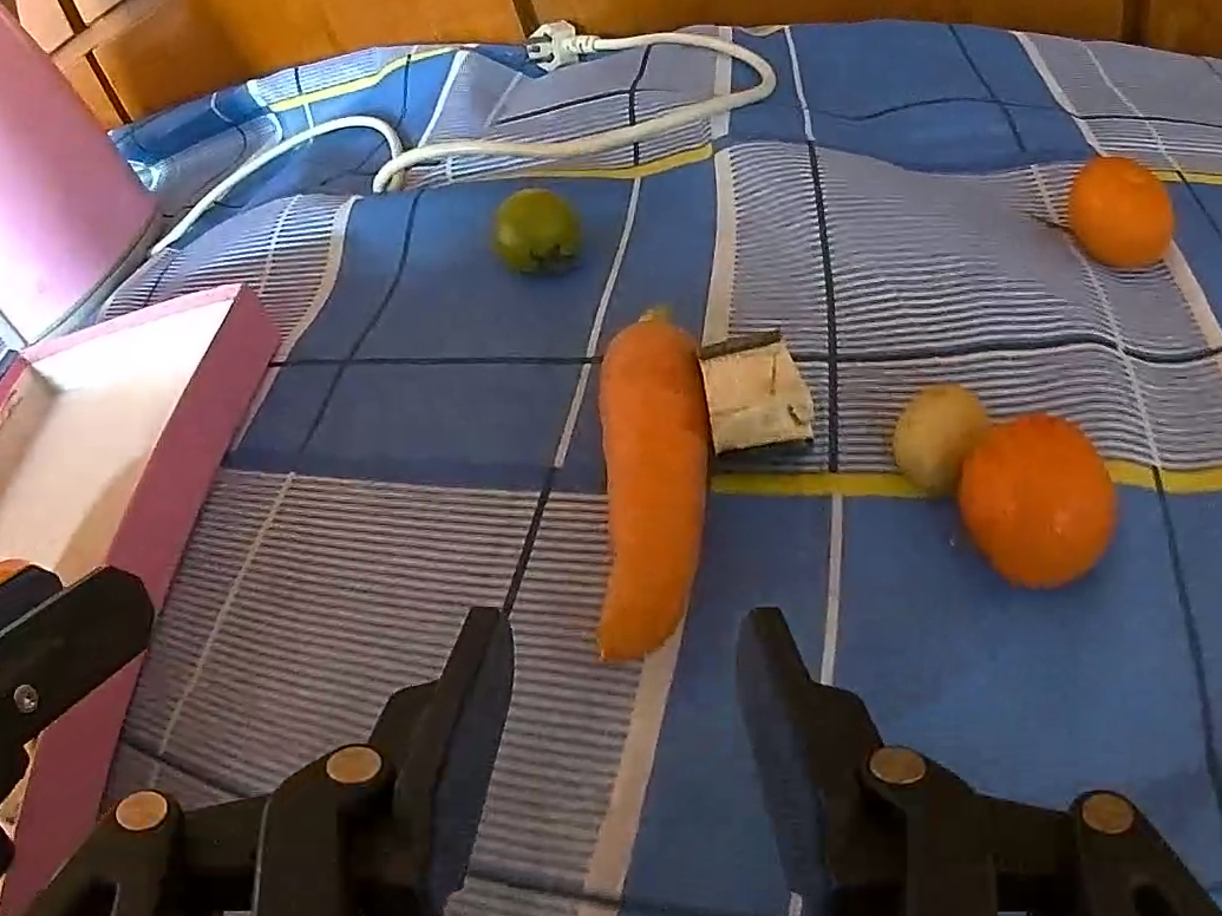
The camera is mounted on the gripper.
Sweeping the orange at (x=1036, y=495) farther from the green fruit at (x=536, y=228): fingers go on which side of the orange at (x=1036, y=495), left or right, in the camera view?
Answer:
Left.
Would the lens need a shorter focus distance for the orange at (x=1036, y=495) than for the green fruit at (x=536, y=228)?
Answer:
Yes.
Suppose the small yellow fruit at (x=943, y=420) and the carrot swapped spots. In the image, which side of the small yellow fruit at (x=943, y=420) would the carrot then be on: right or left?
Answer:
Right.
To widen the gap between the carrot and the orange at (x=1036, y=495) by nudging only the orange at (x=1036, y=495), which side of the orange at (x=1036, y=495) do you touch, right or left, in the camera's view?
Answer:
Left.
Suppose the picture is spun 180°: on which side of the small yellow fruit at (x=943, y=420) does the green fruit at (x=536, y=228) land, right or left?
Answer:
Right.
